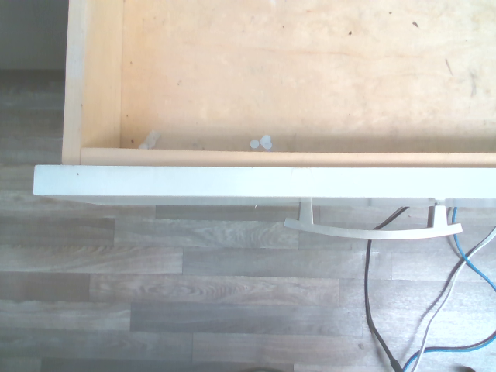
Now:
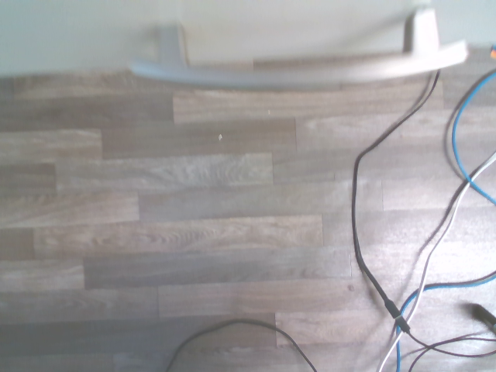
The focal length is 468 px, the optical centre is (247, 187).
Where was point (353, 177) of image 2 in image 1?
[367, 248]
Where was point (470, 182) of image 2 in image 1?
[466, 260]
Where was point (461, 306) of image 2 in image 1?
[455, 368]
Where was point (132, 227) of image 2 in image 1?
[175, 279]
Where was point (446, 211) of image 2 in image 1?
[445, 284]
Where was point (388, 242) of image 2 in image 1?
[395, 307]
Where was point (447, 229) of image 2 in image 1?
[446, 300]
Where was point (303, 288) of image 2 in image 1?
[319, 343]
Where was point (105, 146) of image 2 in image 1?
[158, 207]
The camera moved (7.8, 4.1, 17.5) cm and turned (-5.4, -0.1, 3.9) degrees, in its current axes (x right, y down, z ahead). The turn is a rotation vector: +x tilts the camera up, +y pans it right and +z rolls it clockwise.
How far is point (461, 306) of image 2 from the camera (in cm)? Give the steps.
In image 1: (455, 368)
Lens distortion: small
Corrected for the turn = (455, 368) rotated by (5.4, 0.1, -3.9) degrees = (460, 305)
Parallax in x = 460 - 461 = -1 px, too small to triangulate
Depth: about 95.9 cm
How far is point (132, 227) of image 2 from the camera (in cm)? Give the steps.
In image 1: (175, 279)
Lens distortion: small
Corrected for the turn = (175, 279) rotated by (5.4, 0.1, -3.9) degrees = (182, 238)
Parallax in x = 182 - 132 = 50 px
Pixels from centre = 182 - 247 = -65 px
Depth = (focal length * move right - pixels from centre * move ahead) / parallax = (468 * 7.8 - (-65) * 17.5) / 50 = (3650.4 - (-1137.5)) / 50 = 4787.9 / 50 = 95.8 cm
